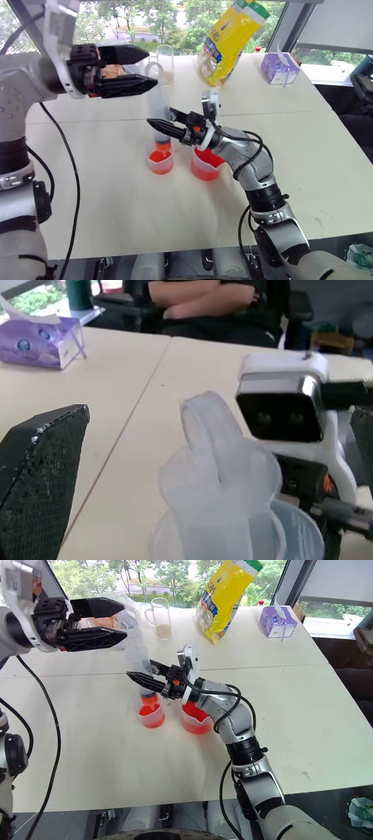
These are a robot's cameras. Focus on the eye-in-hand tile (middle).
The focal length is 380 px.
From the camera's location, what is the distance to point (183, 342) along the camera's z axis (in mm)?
722

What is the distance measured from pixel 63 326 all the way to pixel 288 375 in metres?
0.515

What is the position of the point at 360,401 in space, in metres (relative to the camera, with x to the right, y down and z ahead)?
(0.087, -0.010, 0.190)

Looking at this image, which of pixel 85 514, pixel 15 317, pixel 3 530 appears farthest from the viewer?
pixel 15 317

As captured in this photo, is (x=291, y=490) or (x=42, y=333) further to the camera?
(x=42, y=333)

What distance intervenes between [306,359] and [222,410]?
3.22 inches

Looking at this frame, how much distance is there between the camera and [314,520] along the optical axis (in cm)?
19.1

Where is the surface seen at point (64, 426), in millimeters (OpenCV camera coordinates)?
(-28, 2, 87)

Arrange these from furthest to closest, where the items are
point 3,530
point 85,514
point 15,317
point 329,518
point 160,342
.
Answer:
point 160,342 > point 15,317 > point 85,514 > point 329,518 > point 3,530

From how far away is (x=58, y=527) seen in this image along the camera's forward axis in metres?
0.082

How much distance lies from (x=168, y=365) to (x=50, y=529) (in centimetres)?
58.6

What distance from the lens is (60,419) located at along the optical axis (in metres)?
0.085

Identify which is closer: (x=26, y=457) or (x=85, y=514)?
(x=26, y=457)

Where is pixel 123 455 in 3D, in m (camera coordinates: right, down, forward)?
(-0.078, 0.043, 0.468)

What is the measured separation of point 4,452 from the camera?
0.233ft

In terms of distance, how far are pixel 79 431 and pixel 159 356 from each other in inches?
23.21

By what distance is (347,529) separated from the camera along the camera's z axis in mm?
185

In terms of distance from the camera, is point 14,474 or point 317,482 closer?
point 14,474

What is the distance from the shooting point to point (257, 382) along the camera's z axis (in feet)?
0.636

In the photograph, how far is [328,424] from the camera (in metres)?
0.208

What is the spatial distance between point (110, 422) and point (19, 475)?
46.1cm

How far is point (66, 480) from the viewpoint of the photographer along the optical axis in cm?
8.7

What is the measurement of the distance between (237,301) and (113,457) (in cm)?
79.4
